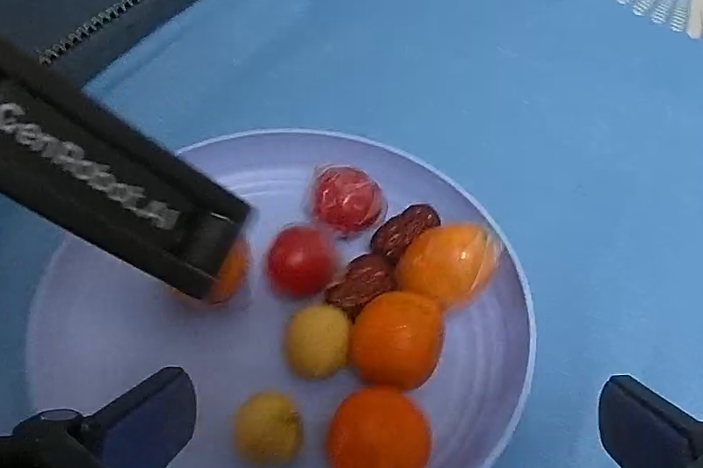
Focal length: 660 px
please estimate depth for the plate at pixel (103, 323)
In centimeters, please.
about 24.9 centimeters

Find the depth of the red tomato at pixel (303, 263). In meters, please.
about 0.252 meters

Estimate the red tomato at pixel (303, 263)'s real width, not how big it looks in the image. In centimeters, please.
about 2.8 centimeters

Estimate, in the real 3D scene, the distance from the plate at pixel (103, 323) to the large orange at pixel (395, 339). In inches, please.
about 4.8 inches

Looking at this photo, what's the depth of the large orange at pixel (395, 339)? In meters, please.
about 0.227 meters

